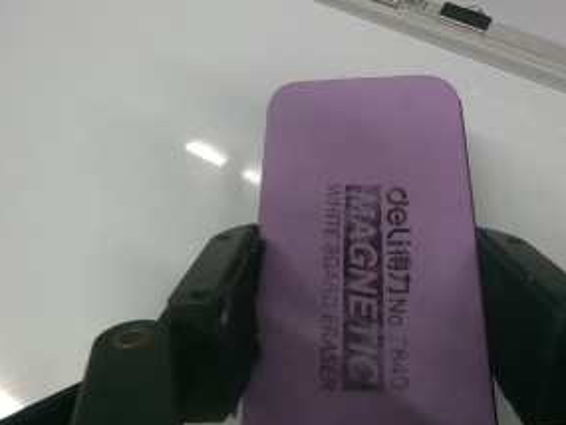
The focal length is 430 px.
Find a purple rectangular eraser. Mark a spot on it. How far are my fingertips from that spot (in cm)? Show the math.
Where the fingertips would meet: at (355, 263), depth ≈ 11.2 cm
Purple rectangular eraser: at (370, 402), depth ≈ 7.7 cm
Forward = object depth − fingertip depth = 7.7 − 11.2 = -3.5 cm
Right of the fingertips ≈ 0.0 cm
Down from the fingertips ≈ 2.3 cm
Distance = √(forward² + right² + down²) = √((-3.5)² + 0.0² + 2.3²) = 4.2 cm
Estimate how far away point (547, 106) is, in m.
0.144
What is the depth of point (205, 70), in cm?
15.5
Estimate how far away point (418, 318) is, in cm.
8.0
